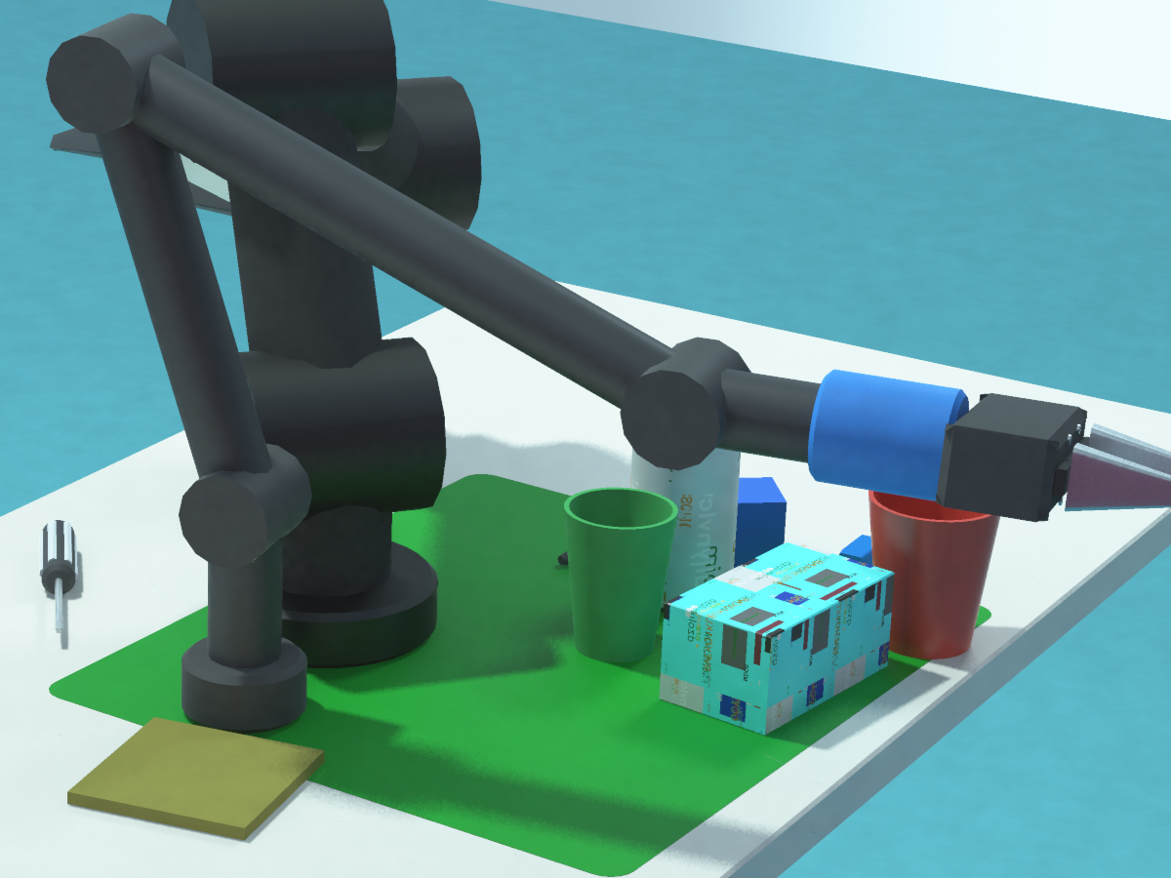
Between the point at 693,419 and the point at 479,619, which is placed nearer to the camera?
the point at 693,419

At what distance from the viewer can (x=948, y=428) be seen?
1.716 meters

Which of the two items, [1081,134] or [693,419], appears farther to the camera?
[1081,134]

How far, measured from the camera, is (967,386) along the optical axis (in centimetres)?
256.2

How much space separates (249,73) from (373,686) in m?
0.361

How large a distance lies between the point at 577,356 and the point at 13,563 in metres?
0.525

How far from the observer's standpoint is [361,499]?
6.676ft

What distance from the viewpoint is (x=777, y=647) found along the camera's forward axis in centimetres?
196.7

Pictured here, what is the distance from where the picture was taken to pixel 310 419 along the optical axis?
6.574 ft

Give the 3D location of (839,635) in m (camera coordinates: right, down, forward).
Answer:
(0.147, 0.114, 2.022)

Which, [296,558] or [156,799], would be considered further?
[296,558]

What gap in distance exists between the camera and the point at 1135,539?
2.293 meters

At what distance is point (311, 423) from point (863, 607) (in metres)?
0.337

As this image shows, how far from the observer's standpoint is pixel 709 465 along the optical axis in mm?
2106

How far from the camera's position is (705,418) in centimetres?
177.4

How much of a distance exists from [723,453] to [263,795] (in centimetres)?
39.5

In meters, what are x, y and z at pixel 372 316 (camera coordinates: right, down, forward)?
(-0.125, -0.072, 2.051)
